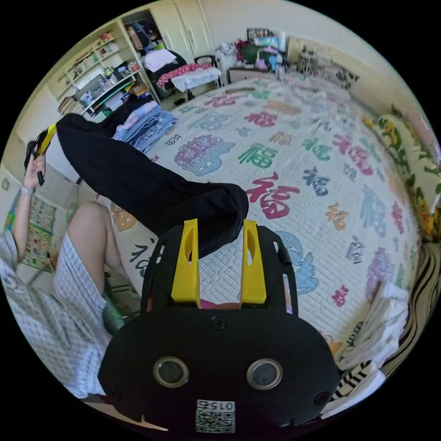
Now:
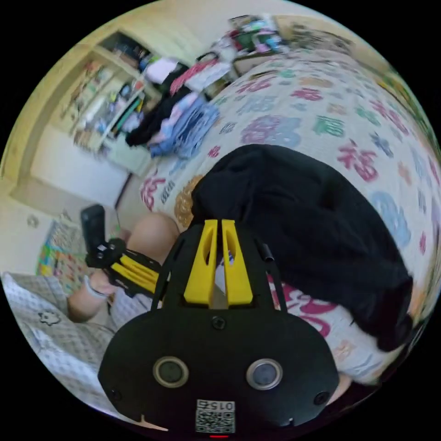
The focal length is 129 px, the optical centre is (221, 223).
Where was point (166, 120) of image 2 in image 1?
[121, 125]
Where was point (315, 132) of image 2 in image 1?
[239, 160]
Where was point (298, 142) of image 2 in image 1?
[217, 168]
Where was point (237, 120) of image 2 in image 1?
[183, 134]
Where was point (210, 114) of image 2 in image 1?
[165, 122]
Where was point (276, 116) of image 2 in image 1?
[215, 138]
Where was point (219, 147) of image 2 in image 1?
[158, 157]
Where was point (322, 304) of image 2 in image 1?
hidden
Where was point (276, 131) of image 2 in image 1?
[205, 153]
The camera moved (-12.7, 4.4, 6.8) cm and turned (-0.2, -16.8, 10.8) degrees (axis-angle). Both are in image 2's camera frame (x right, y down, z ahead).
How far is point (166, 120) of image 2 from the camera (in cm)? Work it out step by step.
Same point in image 1: (121, 125)
Lens distortion: too large to triangulate
Depth by eye ~ 30.7 cm
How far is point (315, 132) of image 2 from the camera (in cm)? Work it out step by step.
Same point in image 1: (239, 160)
Lens distortion: too large to triangulate
Depth by eye ~ 21.9 cm
